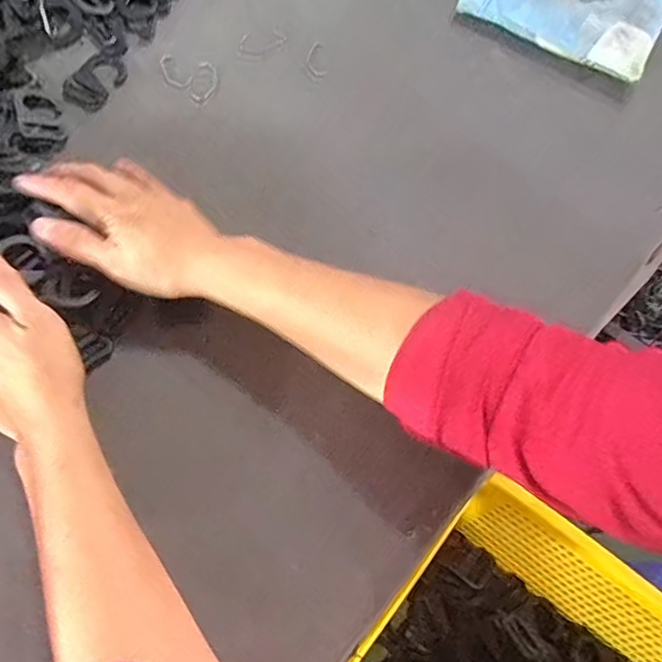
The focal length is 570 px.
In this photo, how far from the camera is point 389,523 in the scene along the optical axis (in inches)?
14.09

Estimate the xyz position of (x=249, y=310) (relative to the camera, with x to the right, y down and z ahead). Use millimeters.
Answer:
(-53, -10, 367)

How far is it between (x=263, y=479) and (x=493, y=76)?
1.320ft

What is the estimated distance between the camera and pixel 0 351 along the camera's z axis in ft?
1.05

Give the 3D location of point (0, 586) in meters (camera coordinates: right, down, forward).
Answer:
(-0.201, 0.156, 0.318)

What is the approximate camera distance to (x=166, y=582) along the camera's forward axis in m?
0.29

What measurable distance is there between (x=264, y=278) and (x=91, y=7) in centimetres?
31.8

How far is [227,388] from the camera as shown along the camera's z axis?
14.95 inches

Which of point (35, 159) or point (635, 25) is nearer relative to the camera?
point (35, 159)

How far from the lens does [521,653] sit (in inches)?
16.84

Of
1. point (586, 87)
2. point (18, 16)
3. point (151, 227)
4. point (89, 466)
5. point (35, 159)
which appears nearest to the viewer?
point (89, 466)

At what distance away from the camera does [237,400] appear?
1.239ft

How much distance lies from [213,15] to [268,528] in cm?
42.7

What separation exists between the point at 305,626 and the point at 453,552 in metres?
0.18

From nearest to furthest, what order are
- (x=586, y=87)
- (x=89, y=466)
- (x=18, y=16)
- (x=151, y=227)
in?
(x=89, y=466) → (x=151, y=227) → (x=18, y=16) → (x=586, y=87)

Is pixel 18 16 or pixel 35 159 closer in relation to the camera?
pixel 35 159

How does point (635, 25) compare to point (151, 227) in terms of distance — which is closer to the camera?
point (151, 227)

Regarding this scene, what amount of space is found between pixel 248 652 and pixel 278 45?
0.47 meters

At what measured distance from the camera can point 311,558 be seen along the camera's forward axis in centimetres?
34.3

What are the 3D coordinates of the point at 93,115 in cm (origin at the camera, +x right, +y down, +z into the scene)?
(-19.1, -16.7, 46.8)

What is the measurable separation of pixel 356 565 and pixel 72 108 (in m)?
0.41

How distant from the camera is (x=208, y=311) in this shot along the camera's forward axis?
0.39 m

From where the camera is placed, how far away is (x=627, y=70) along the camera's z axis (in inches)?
20.57
